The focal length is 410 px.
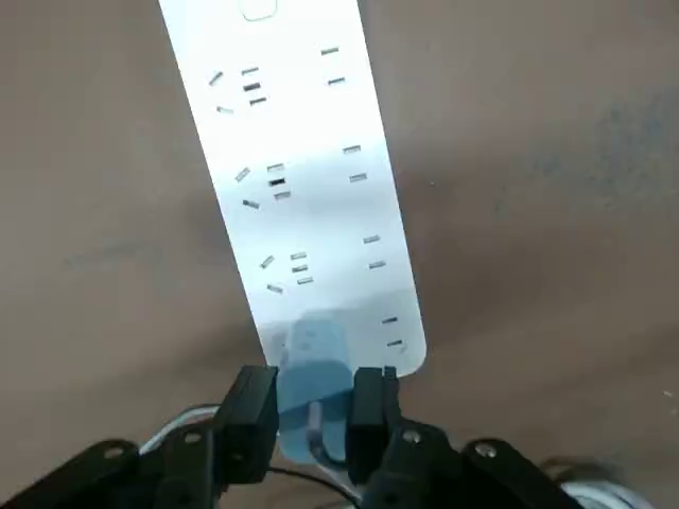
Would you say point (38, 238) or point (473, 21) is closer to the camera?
point (473, 21)

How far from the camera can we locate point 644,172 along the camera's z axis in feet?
0.692

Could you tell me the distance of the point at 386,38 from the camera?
19.3cm

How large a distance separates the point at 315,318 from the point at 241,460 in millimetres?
93

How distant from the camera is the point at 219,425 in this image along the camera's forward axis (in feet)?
0.350

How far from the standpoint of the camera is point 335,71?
6.97 inches

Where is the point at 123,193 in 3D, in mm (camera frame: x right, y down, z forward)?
(-112, -33, 208)

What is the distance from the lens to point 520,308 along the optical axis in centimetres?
22.8

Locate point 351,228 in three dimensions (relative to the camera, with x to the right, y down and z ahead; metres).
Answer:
(0.004, -0.014, 0.191)

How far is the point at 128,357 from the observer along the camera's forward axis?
23.0cm

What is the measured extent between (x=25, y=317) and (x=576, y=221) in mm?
302

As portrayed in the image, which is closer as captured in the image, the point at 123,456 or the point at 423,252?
the point at 123,456

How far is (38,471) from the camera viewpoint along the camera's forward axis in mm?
246

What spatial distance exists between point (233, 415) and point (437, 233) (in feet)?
0.469

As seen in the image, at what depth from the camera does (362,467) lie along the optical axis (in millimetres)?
116

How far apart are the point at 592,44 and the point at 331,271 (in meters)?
0.167

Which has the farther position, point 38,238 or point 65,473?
point 38,238
